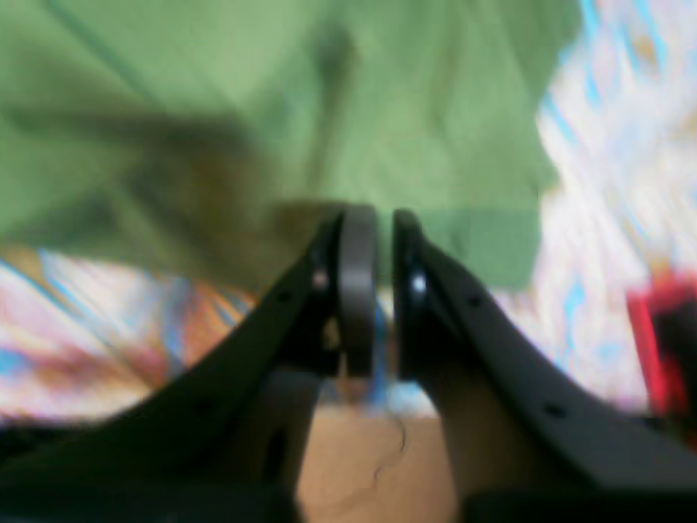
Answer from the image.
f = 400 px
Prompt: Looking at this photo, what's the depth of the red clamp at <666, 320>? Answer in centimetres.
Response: 15.8 centimetres

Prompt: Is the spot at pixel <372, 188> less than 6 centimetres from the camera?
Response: no

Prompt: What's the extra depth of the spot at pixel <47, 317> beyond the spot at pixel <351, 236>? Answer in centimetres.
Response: 5.5 centimetres

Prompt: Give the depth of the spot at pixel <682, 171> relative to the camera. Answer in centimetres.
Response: 15.1 centimetres

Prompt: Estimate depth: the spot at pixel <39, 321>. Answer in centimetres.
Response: 15.3 centimetres

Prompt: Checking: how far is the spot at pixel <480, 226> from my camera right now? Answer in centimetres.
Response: 15.3 centimetres

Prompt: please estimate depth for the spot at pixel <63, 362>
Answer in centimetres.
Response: 15.7 centimetres

